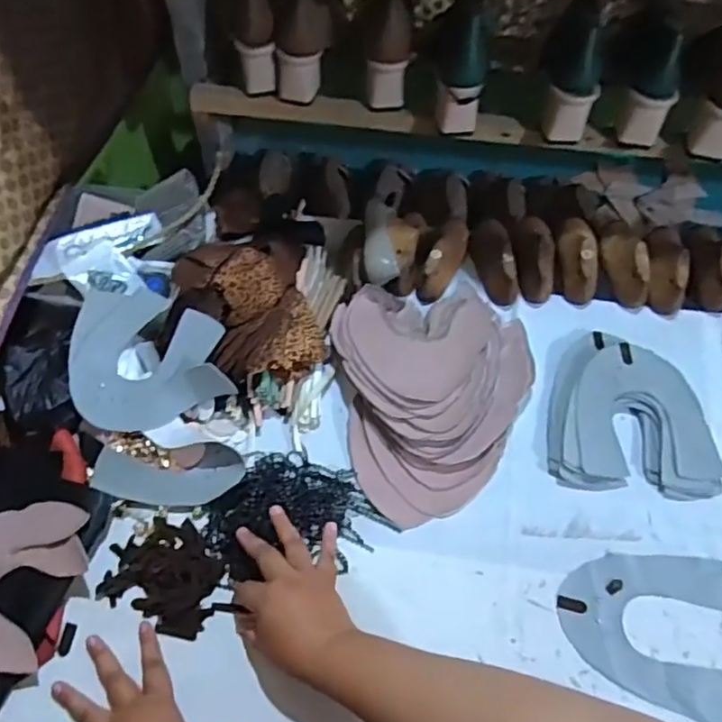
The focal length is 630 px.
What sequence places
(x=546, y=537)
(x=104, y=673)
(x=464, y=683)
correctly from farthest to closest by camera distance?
1. (x=546, y=537)
2. (x=104, y=673)
3. (x=464, y=683)

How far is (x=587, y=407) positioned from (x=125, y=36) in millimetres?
903

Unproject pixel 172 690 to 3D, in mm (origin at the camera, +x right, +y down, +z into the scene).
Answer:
(-176, 308, 557)

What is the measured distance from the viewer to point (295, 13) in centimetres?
78.3

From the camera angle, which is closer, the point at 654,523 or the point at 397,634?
the point at 397,634

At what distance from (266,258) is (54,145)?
0.330 metres

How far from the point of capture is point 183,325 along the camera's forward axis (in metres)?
0.701

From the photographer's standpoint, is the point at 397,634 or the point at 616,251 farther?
the point at 616,251

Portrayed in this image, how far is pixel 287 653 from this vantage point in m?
0.512

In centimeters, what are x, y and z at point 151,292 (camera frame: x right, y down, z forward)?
(-26.1, -8.5, 77.0)

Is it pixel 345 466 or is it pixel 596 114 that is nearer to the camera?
pixel 345 466

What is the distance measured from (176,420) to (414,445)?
0.272 m

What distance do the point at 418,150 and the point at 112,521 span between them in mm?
819

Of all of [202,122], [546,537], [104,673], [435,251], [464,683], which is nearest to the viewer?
[464,683]

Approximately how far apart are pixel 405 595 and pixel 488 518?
0.122 m

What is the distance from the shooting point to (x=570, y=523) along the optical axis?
668 millimetres

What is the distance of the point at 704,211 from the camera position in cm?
108.5

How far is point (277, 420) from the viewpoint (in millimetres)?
732

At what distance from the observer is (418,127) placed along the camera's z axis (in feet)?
2.820

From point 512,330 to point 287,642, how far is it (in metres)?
0.449

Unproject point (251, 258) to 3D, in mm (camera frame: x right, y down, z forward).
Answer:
(-135, -125, 772)

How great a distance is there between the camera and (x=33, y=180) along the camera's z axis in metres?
0.766

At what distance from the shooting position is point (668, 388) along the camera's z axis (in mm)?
743
